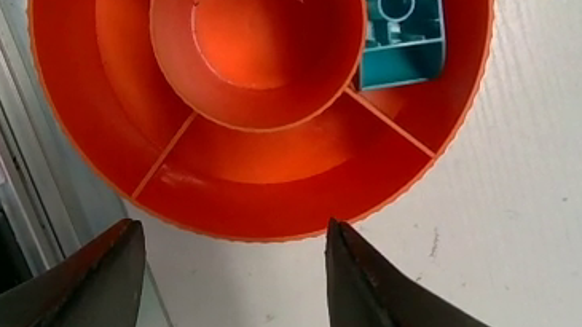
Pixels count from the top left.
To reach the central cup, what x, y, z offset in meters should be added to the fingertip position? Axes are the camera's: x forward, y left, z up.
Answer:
(0.113, -0.005, 0.084)
